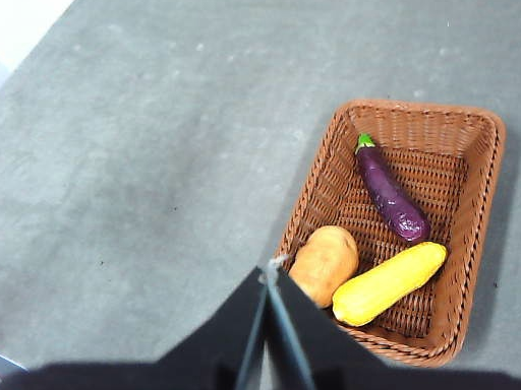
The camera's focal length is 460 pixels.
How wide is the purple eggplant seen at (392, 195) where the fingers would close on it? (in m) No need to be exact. 0.03 m
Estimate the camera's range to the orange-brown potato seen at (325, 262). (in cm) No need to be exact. 45 cm
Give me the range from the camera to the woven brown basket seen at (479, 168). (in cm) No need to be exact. 49 cm
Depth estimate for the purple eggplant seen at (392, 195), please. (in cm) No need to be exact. 49 cm
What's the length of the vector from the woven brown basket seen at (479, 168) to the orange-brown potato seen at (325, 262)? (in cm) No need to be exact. 20 cm
